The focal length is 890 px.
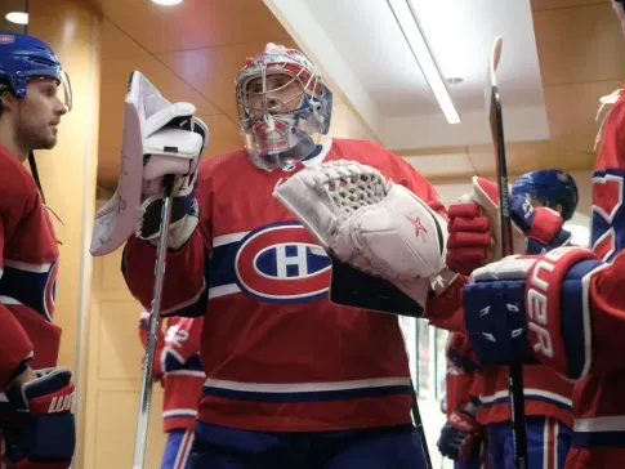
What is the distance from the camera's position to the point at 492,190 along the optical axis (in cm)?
162

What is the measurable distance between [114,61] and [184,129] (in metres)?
3.53

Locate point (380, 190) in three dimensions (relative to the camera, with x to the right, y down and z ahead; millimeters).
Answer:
(124, -81, 1635)

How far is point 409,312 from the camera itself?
1726mm

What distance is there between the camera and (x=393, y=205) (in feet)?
5.21

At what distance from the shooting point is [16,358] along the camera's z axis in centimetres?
183

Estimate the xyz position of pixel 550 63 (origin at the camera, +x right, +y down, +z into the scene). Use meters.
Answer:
(1.45, -1.04, 5.50)

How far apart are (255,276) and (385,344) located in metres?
0.30

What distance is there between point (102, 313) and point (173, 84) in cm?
311

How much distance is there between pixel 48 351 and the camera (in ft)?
6.73

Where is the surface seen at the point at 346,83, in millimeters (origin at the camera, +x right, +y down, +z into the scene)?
(245, -1111, 6567)

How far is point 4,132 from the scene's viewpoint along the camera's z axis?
2238 millimetres

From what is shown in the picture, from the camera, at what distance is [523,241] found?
1.83 m

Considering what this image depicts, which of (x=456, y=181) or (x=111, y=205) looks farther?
(x=456, y=181)

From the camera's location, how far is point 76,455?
3.82m

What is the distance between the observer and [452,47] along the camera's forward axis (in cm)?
637

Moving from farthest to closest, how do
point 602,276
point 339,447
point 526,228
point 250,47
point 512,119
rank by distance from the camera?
point 512,119 → point 250,47 → point 526,228 → point 339,447 → point 602,276

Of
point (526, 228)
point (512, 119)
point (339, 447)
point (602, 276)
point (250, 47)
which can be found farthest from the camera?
point (512, 119)

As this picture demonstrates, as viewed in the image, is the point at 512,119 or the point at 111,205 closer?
the point at 111,205

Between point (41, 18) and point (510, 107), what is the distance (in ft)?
15.5

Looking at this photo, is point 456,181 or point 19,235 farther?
point 456,181

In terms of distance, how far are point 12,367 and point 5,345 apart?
0.16 ft

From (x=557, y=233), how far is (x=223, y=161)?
944 mm
